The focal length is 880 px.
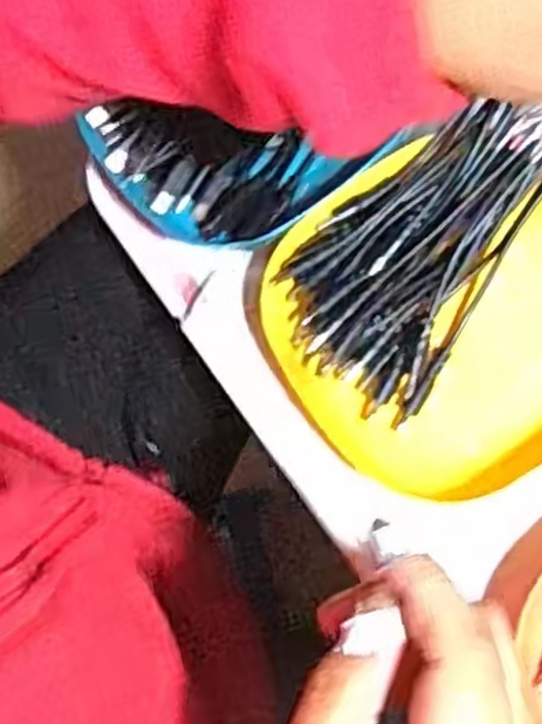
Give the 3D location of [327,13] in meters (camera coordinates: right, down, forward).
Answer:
(0.014, -0.087, 0.210)

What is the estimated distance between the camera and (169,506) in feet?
1.54

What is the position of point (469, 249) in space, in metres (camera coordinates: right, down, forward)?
(0.083, -0.047, 0.354)

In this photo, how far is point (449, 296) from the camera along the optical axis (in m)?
0.36

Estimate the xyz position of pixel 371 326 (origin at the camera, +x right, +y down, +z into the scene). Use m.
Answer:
(0.041, -0.015, 0.351)

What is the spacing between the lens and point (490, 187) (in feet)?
1.14

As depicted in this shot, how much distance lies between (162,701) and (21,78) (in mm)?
214

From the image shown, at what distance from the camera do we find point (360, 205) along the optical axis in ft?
1.19

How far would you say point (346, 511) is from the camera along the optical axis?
0.38m

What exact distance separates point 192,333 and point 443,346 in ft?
0.36

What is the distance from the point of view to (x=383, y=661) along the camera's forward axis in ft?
0.81

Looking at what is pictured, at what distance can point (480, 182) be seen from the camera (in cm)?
34.9

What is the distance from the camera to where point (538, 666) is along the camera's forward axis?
317 mm

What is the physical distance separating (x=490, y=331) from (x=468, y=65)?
0.17 metres

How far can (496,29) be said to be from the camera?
0.21m

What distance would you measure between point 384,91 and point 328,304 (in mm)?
135
